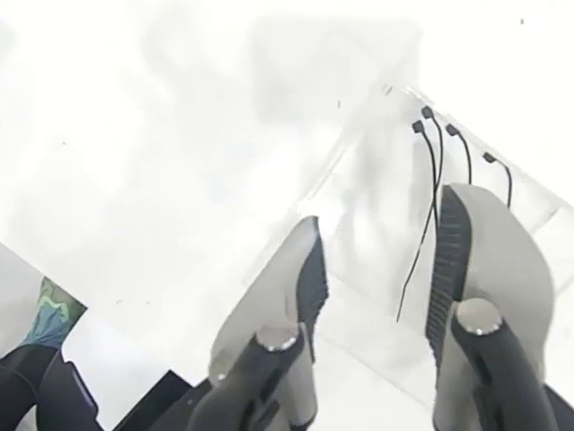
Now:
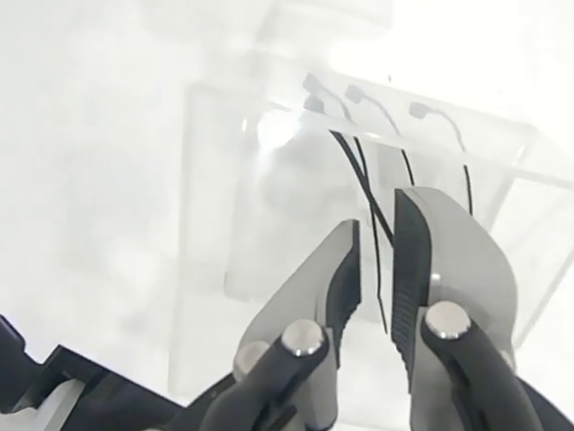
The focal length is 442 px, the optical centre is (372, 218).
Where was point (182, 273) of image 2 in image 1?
hidden
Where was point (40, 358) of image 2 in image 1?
[109, 427]
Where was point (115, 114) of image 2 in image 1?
[260, 213]
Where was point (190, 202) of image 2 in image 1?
hidden
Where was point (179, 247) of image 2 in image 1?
hidden
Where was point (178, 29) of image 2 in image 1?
[310, 160]
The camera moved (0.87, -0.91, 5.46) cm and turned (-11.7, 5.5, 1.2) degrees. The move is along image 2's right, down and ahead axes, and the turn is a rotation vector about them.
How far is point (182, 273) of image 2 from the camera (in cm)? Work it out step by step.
Same point in image 1: hidden, so can't triangulate
Estimated depth: about 16.0 cm
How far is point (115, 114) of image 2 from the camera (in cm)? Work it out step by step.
Same point in image 1: (260, 213)
Lens distortion: small
Without the rotation = (260, 213) rotated by (11.7, -5.5, -1.2) degrees = (209, 123)
Parallax in x = 209 - 115 = 94 px
Pixels from centre = 209 - 372 = -163 px
Depth = (focal length * move right - pixels from centre * move ahead) / parallax = (442 * 0.87 - (-163) * 5.46) / 94 = (384.54 - (-889.98)) / 94 = 1274.52 / 94 = 13.6 cm
